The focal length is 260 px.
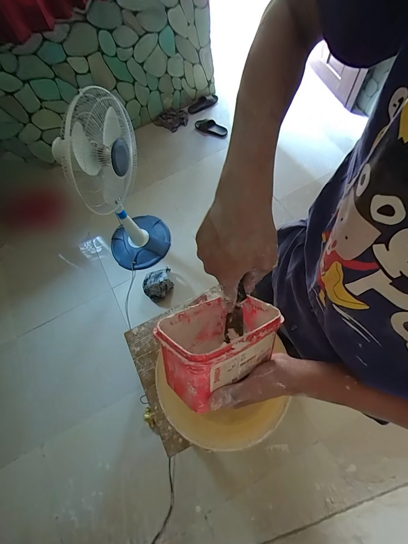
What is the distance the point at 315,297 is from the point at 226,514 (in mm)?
1305

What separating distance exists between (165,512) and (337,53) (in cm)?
164.1

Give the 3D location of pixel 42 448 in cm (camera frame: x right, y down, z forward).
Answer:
(-78.9, 86.1, 127.5)

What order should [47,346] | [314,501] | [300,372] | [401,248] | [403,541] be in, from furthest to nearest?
1. [47,346]
2. [314,501]
3. [403,541]
4. [300,372]
5. [401,248]

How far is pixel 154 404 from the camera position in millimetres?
909

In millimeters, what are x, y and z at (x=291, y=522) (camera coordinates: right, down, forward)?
(375, 1066, 1114)

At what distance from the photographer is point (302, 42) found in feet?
0.978

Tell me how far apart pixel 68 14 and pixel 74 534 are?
246.6 cm

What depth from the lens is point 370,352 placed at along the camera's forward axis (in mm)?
303

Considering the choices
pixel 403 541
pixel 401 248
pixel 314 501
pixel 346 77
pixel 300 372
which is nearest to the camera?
pixel 401 248

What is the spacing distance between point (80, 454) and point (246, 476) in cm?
79.5

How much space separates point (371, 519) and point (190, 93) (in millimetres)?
2739

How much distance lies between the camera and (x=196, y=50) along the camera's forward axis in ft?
6.119

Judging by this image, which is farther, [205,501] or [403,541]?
[205,501]

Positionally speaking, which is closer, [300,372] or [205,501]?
[300,372]

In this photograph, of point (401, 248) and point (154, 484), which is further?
point (154, 484)

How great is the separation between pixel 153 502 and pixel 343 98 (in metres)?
2.963

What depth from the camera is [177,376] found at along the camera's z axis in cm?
30.7

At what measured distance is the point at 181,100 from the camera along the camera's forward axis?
7.011 feet

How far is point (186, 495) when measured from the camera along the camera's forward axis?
1.202 metres

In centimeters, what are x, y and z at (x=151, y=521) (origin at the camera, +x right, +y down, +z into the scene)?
(-23.5, 112.6, 117.8)

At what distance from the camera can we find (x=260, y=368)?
32.7 cm

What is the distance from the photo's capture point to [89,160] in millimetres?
877
